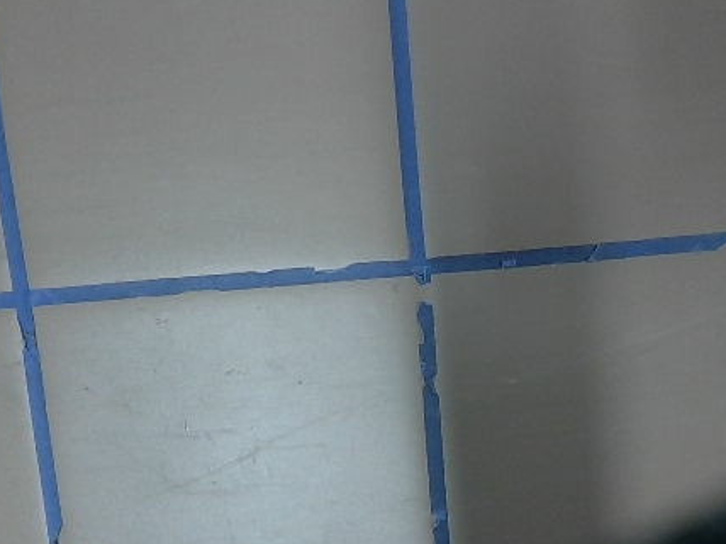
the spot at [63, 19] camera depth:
46.0 centimeters
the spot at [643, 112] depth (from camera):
45.1 centimeters
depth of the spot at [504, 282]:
46.3 centimeters
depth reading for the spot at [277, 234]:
46.6 centimeters
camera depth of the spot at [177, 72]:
46.0 centimeters
